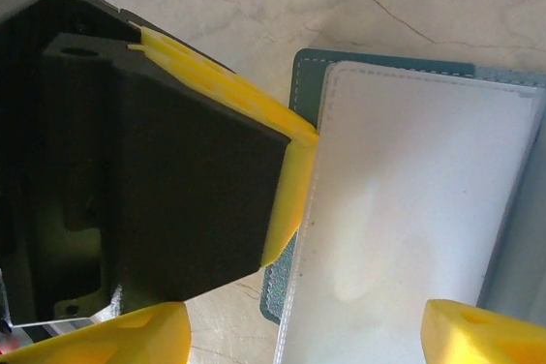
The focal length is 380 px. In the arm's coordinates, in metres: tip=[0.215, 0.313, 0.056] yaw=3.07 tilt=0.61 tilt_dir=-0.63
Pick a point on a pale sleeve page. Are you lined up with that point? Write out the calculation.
Pale sleeve page: at (419, 215)
Going straight down, the gripper lands at: (365, 266)
Error right in the image: about 0.018 m
Error up in the image: about 0.020 m
Image right, in the arm's axes = (cos(yaw), sin(yaw)) = (cos(3.07), sin(3.07)) = (-0.997, 0.072)
Image up, in the arm's axes = (-sin(yaw), cos(yaw)) = (-0.072, -0.997)
Move = error right * image right + error up * image up = 0.018 * (-0.997, 0.072) + 0.020 * (-0.072, -0.997) = (-0.019, -0.019) m
New position = tip + move = (0.215, 0.313) + (-0.019, -0.019) = (0.196, 0.294) m
Distance to move = sqrt((-0.019)^2 + (-0.019)^2) = 0.027 m
Lined up (within 0.02 m)? 0.027 >= 0.02, so no
